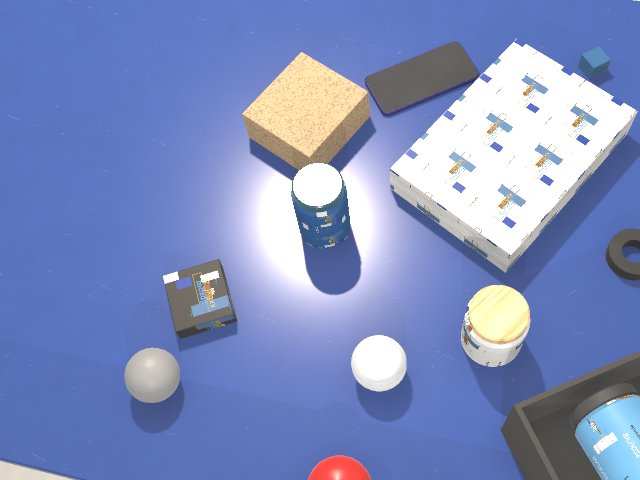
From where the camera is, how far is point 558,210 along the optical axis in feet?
3.46

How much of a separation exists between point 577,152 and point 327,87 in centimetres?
34.5

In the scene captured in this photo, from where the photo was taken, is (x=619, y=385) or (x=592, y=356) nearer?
(x=619, y=385)

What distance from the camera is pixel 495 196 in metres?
1.02

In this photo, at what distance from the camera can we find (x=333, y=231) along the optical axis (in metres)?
1.03

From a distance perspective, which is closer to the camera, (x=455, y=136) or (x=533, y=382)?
(x=533, y=382)

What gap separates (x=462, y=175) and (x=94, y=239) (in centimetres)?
50.7

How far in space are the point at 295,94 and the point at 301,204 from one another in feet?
0.69

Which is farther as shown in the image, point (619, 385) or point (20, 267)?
point (20, 267)

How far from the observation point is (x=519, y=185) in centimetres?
102.6

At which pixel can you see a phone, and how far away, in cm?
(421, 78), 116.9 cm

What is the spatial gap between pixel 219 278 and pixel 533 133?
1.485ft

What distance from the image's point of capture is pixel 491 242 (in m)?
1.00

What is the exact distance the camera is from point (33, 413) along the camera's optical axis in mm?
1009

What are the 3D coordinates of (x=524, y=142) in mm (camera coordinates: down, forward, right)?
(-128, 1053, 268)

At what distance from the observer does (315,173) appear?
3.241 ft

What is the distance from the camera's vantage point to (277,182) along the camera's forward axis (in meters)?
1.12

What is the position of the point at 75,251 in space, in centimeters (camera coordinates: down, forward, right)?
(1.6, 110.4, -33.6)

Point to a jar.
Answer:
(495, 325)
